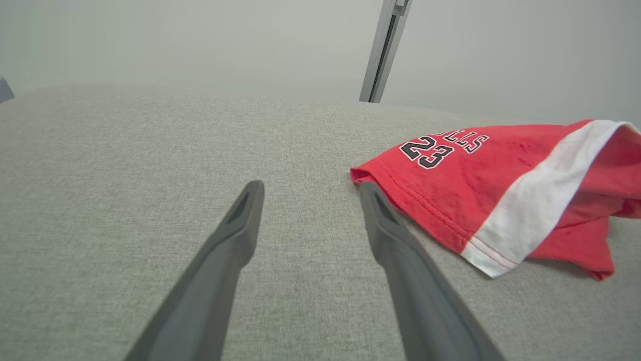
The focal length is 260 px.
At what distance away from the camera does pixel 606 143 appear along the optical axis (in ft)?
0.579

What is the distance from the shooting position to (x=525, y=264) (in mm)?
192

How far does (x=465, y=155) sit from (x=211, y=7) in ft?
2.059

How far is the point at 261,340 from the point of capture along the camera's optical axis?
137 mm

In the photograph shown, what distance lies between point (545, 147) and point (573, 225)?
6.8 centimetres

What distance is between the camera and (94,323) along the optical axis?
13.1cm

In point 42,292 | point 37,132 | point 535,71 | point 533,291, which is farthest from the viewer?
point 535,71

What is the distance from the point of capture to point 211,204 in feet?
0.644

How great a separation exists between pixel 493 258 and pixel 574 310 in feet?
0.226

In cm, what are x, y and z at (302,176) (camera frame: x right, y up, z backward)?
(-1.6, 0.4, -23.3)

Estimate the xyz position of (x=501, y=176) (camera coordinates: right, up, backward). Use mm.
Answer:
(134, 3, -186)

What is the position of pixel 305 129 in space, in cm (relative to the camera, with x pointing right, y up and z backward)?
(-1.7, 6.0, -30.1)

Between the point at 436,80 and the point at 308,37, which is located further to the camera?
the point at 436,80

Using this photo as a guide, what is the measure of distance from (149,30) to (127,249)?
24.99 inches

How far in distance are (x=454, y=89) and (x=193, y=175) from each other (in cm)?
75.6

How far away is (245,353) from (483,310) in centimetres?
14.6

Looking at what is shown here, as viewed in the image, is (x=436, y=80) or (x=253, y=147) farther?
(x=436, y=80)

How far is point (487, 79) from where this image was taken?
70.4 cm

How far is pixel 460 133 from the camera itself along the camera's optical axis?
0.231 metres

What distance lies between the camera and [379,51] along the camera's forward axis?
64.4 cm

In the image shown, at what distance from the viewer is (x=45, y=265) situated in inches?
5.80

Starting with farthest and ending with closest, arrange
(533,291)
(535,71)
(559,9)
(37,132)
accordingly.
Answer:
(535,71)
(559,9)
(37,132)
(533,291)

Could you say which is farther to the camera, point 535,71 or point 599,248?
point 535,71
